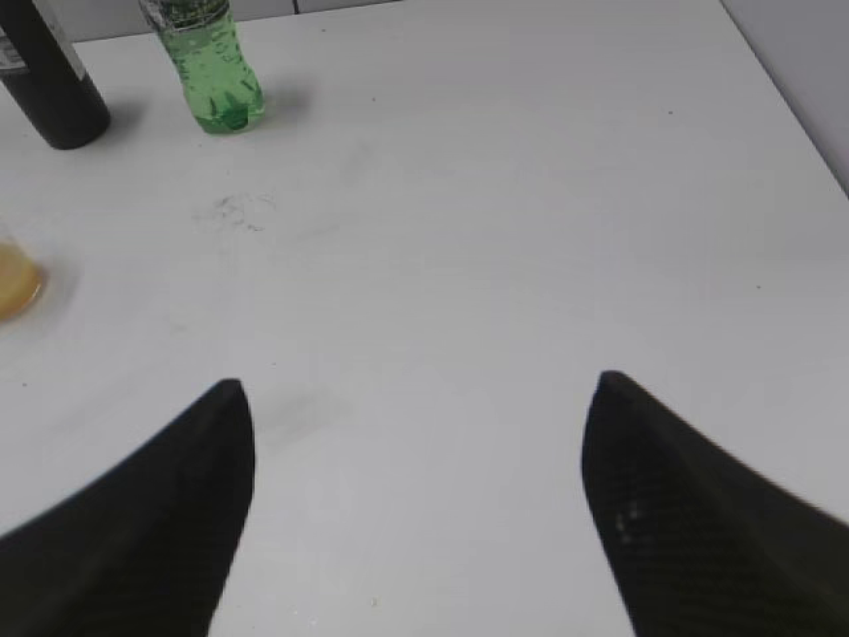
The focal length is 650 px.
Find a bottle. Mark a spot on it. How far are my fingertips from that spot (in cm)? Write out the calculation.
Where the fingertips would meet: at (421, 430), depth ~ 12.1 cm
Bottle: at (43, 72), depth ~ 50.1 cm
Ahead = object depth - fingertip depth = 50.1 - 12.1 = 38.0 cm
Right of the fingertips ~ -29.2 cm
Down from the fingertips ~ -19.5 cm
Total distance = sqrt(ahead**2 + right**2 + down**2) = sqrt(38.0**2 + (-29.2)**2 + (-19.5)**2) = 51.7 cm
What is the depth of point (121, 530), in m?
0.073
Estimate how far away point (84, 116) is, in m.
0.541
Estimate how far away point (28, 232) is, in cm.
49.5
